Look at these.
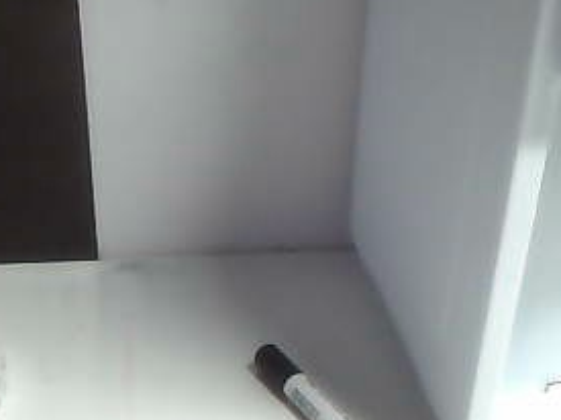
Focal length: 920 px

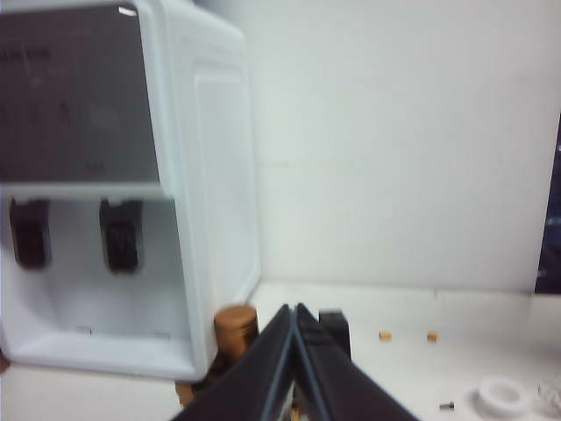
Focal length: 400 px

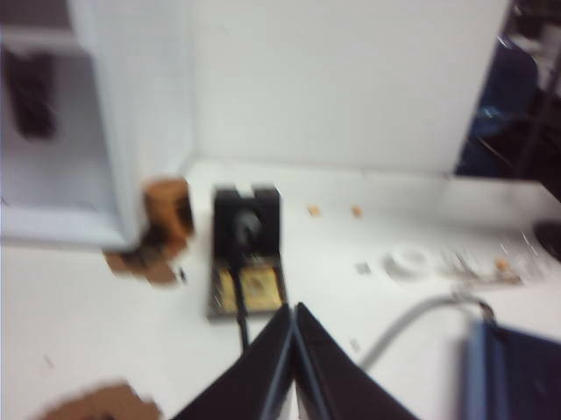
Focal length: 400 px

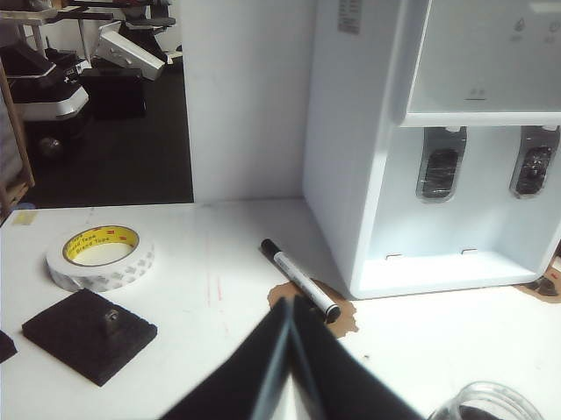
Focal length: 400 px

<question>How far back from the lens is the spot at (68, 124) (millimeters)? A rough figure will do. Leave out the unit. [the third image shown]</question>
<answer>378</answer>
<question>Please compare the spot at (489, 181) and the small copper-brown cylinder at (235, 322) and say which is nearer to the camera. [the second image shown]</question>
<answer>small copper-brown cylinder at (235, 322)</answer>
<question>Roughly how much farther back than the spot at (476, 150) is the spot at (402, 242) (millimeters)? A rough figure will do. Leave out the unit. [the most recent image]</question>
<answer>69</answer>
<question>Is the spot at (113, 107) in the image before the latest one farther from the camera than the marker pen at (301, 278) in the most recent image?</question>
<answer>No</answer>
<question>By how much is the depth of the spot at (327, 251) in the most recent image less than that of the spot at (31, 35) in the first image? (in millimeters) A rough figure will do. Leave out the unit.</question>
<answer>2725</answer>
